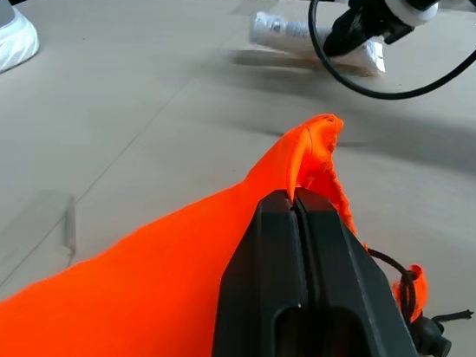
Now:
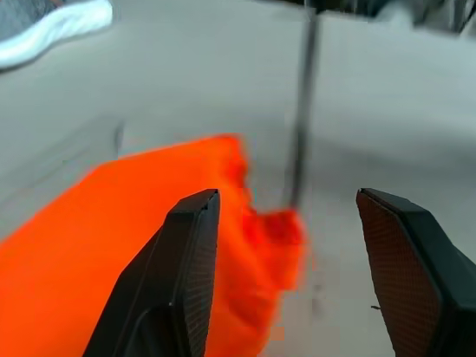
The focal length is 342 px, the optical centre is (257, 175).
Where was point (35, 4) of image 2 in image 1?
out of view
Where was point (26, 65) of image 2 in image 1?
out of view
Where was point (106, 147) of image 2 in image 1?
[56, 245]
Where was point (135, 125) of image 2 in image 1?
[91, 198]
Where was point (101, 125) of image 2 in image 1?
[44, 207]
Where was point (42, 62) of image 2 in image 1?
out of view
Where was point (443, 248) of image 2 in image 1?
on the gripper
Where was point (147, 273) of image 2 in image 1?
on the gripper
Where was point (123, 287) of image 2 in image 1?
on the gripper
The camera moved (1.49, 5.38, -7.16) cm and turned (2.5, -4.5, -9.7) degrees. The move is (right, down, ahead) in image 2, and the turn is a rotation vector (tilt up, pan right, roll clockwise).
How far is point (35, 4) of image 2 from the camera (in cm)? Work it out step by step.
In image 1: out of view, so can't triangulate
Depth ~ 38.2 cm
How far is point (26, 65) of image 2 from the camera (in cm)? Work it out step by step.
In image 1: out of view, so can't triangulate
Depth ~ 38.7 cm
